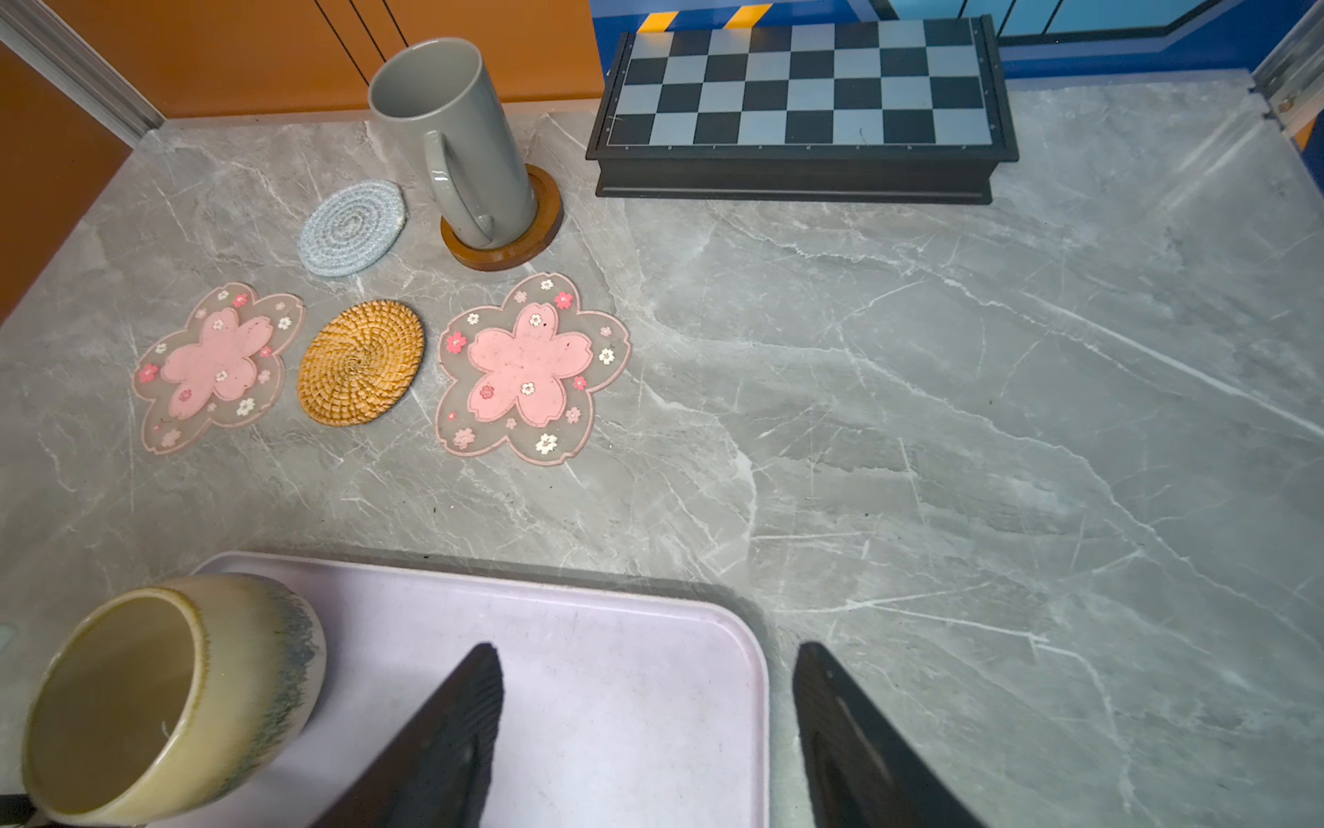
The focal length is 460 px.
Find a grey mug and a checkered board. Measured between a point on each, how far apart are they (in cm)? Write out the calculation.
Grey mug: pixel (494, 205), depth ≈ 36.1 cm
Checkered board: pixel (894, 81), depth ≈ 36.8 cm
Offset in the image plane ≈ 32.9 cm
Depth offset = 36.8 - 36.1 = 0.7 cm
Straight-line distance = sqrt(offset in the image plane^2 + depth offset^2) = sqrt(32.9^2 + 0.7^2) = 32.9 cm
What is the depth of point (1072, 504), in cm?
26.7
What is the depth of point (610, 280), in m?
0.378
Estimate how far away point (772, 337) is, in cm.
33.6
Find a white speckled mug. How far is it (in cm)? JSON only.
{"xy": [223, 657], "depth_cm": 21.4}
